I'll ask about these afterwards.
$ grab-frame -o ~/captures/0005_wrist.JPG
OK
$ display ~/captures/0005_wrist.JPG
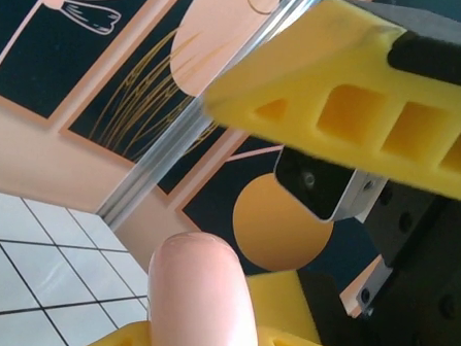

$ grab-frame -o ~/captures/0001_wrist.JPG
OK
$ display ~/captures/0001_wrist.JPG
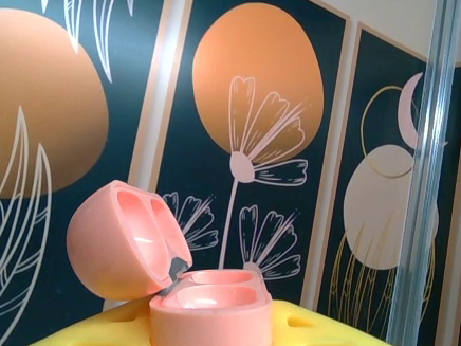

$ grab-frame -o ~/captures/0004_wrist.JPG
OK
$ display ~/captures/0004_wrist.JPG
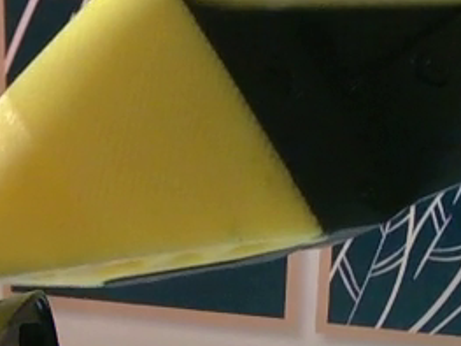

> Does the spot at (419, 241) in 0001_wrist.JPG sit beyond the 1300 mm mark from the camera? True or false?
False
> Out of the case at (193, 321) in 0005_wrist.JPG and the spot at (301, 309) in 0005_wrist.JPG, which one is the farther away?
The spot at (301, 309) in 0005_wrist.JPG, I'd say.
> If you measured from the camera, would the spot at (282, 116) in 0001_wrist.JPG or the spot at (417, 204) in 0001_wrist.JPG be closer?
The nearer one is the spot at (282, 116) in 0001_wrist.JPG.
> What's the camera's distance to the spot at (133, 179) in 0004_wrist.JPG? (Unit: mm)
103 mm.
